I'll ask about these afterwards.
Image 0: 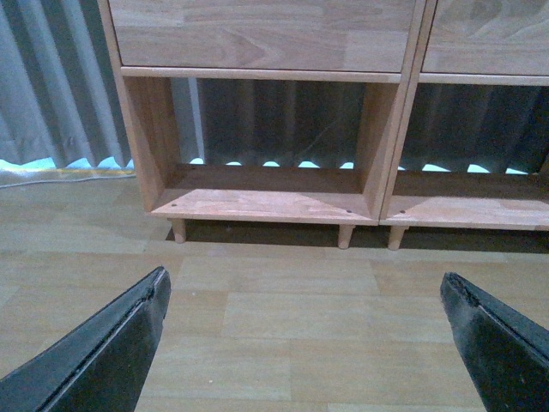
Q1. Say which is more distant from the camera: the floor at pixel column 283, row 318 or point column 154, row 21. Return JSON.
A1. {"answer": "floor at pixel column 283, row 318"}

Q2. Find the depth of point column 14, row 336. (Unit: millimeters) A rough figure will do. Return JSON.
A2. {"answer_mm": 699}

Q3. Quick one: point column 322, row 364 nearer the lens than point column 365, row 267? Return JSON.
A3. {"answer": true}

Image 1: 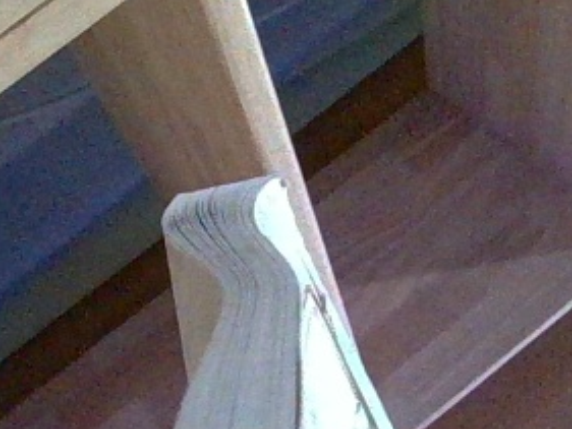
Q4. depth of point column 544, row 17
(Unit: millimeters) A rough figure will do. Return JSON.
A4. {"answer_mm": 637}

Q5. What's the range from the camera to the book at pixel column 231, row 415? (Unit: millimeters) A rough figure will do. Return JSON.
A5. {"answer_mm": 68}

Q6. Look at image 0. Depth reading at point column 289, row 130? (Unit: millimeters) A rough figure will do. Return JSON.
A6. {"answer_mm": 1088}

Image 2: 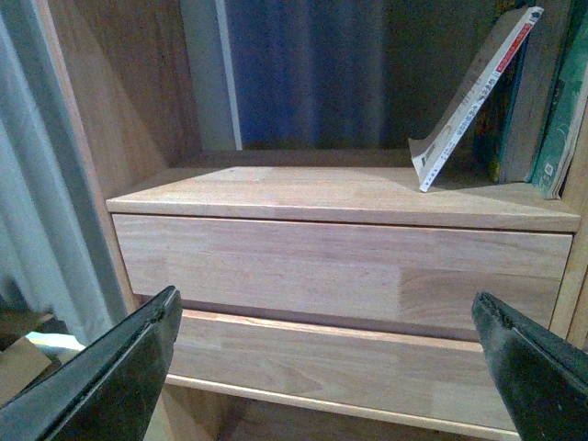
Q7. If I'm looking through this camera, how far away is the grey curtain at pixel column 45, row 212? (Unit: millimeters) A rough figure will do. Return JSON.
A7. {"answer_mm": 1161}

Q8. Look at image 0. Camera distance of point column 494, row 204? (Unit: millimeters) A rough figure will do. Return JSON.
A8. {"answer_mm": 961}

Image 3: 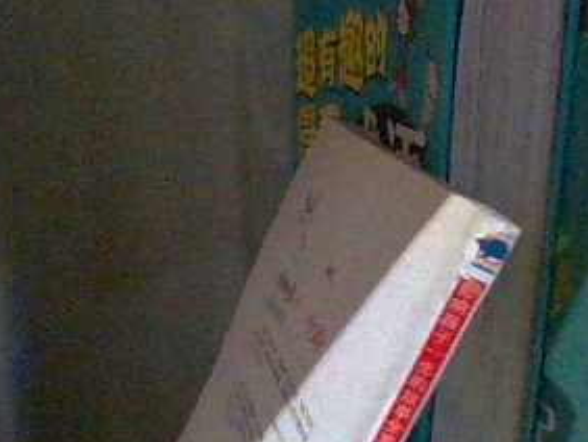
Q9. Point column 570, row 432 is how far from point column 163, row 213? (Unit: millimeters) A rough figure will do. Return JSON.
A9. {"answer_mm": 322}

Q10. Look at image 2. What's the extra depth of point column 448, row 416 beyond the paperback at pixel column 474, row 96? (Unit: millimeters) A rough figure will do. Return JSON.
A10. {"answer_mm": 100}

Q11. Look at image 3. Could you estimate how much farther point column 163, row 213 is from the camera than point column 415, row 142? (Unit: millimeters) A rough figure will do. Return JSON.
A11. {"answer_mm": 263}

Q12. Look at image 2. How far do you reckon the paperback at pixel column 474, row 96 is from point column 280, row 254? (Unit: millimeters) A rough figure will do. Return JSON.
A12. {"answer_mm": 287}

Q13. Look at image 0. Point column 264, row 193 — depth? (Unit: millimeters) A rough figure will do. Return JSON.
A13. {"answer_mm": 1003}

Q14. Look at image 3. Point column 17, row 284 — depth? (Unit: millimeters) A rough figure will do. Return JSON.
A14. {"answer_mm": 497}

